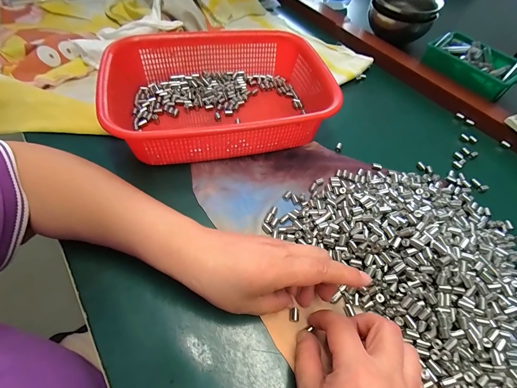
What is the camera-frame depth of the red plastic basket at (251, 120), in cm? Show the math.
Edge pixels: (95, 106), (340, 87)
Real span across the view ≈ 34.1 cm
Span in pixels = √((340 - 95)² + (106 - 87)²) = 246 px
Focal length ≈ 270 px
Distance from the camera = focal length × real span / span in pixels = 270 × 34.1 / 246 = 37.4 cm
